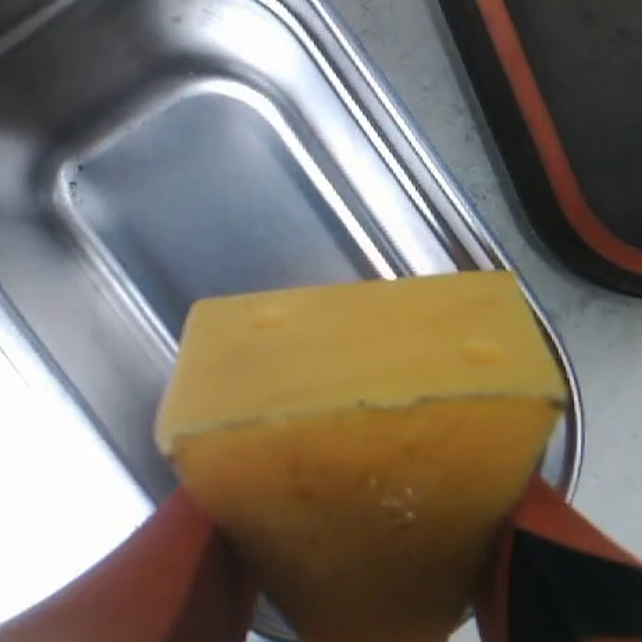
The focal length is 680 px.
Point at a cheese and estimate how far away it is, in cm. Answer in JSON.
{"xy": [370, 403], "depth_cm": 7.8}
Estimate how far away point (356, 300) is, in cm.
9.5
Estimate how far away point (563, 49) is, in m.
0.194
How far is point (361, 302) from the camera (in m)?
0.094
